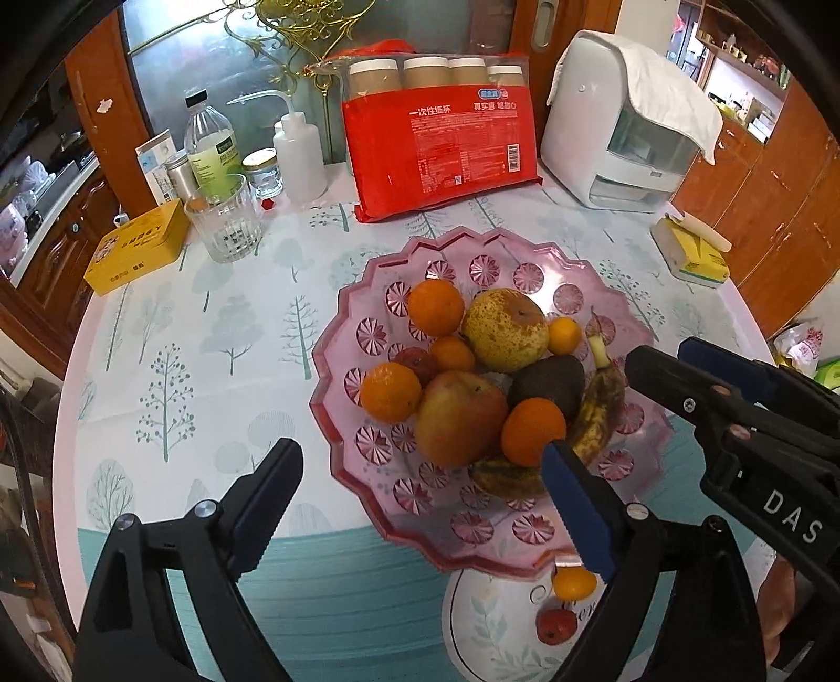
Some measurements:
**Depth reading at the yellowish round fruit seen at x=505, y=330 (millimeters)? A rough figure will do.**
235 mm

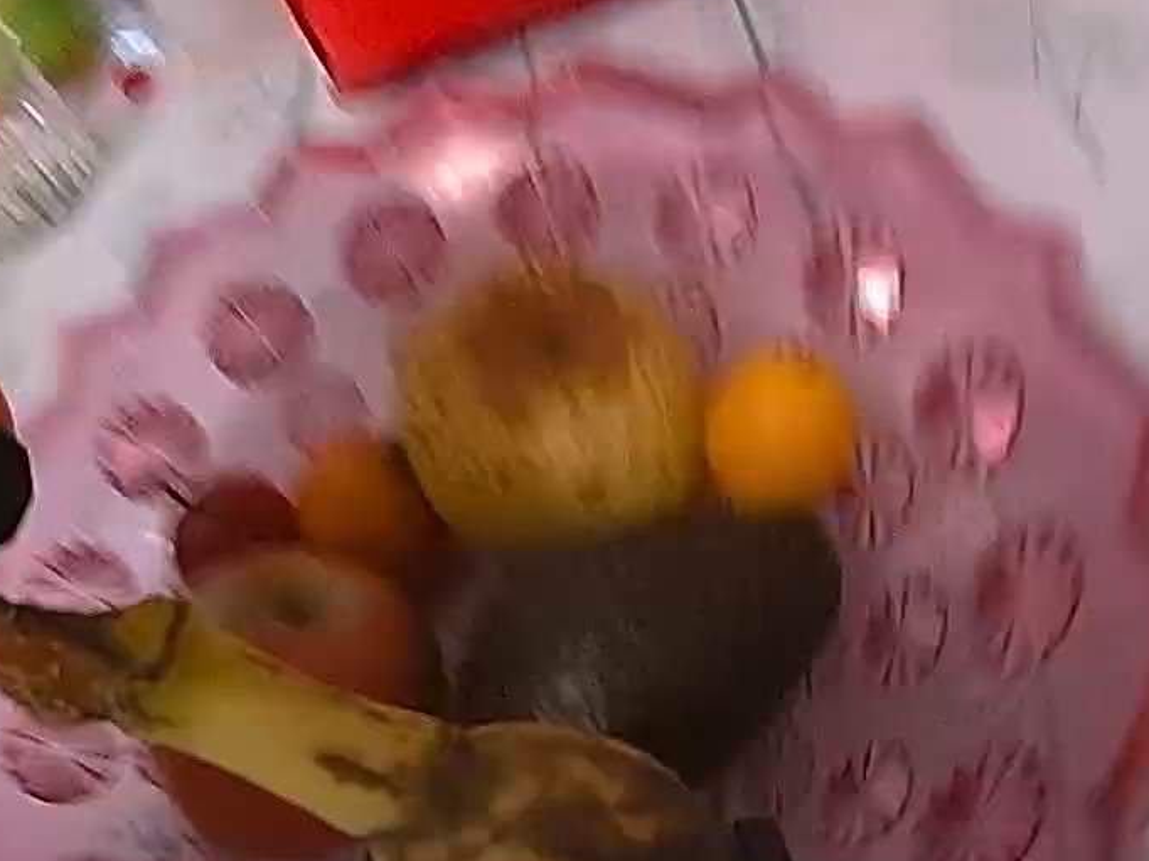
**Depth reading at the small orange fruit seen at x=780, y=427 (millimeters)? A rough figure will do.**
203 mm

